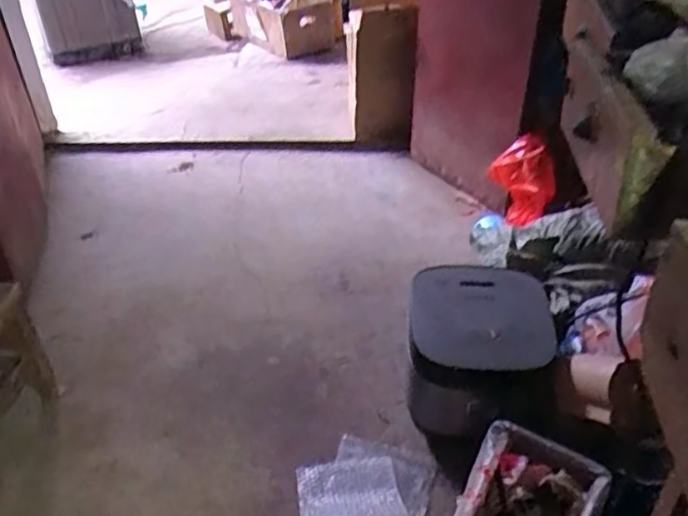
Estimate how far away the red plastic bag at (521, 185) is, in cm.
170.9
